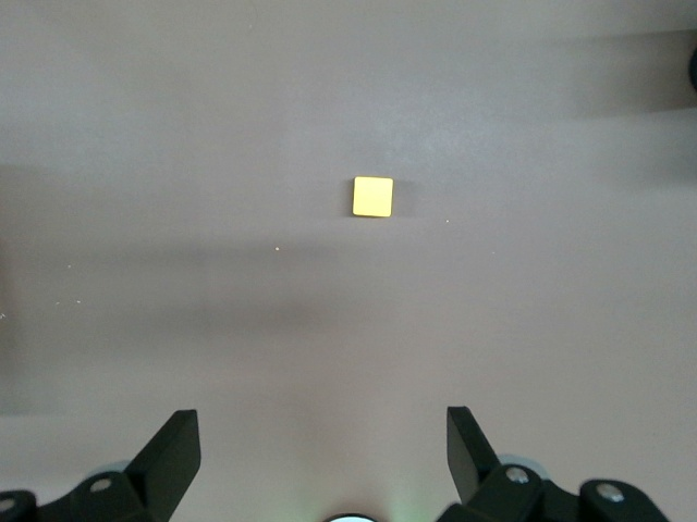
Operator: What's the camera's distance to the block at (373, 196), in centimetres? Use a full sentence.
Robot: In this image, the depth of the block at (373, 196) is roughly 56.1 centimetres.
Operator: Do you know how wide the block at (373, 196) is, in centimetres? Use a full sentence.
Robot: The real width of the block at (373, 196) is roughly 5.3 centimetres.
